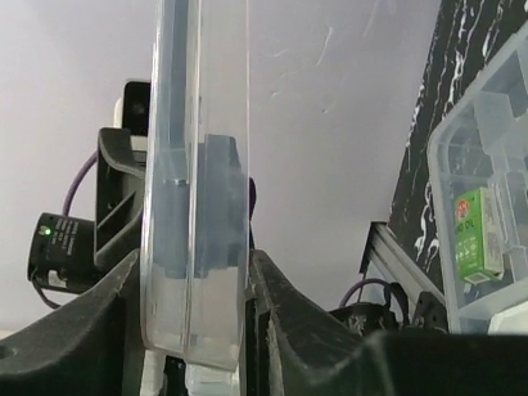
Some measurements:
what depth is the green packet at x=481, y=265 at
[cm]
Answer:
It's 32.7 centimetres away.
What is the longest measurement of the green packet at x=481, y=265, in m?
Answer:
close to 0.062 metres
